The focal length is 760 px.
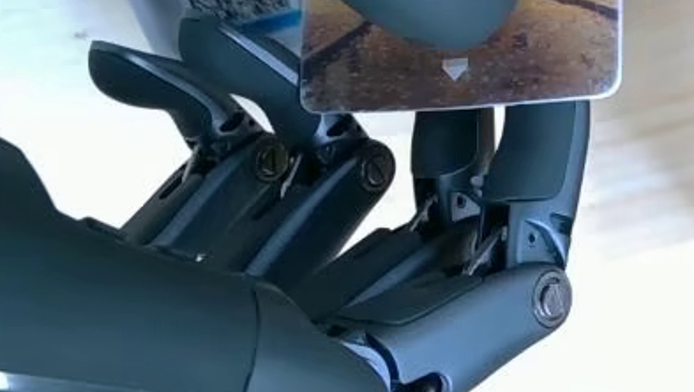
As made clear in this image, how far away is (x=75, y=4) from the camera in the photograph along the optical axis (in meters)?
0.226

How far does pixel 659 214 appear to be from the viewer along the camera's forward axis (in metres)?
0.239

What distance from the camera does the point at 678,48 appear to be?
210 millimetres

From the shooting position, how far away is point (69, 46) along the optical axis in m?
0.232

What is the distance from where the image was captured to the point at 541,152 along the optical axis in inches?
5.16

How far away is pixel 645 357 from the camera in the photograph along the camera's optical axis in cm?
26.8

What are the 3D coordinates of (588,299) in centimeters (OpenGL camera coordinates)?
(8.3, -3.6, -25.5)

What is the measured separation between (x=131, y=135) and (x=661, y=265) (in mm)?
176

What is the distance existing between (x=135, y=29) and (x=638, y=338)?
0.639 ft

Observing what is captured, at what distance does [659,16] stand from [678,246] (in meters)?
0.083

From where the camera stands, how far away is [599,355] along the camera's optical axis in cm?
26.7

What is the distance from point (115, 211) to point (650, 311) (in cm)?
18.1

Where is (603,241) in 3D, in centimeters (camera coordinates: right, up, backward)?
(8.5, -1.5, -24.4)

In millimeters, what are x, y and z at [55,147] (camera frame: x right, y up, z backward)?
(-85, 15, -246)

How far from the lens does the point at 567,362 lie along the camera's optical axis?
10.55 inches

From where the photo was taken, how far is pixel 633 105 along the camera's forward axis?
22.0 centimetres
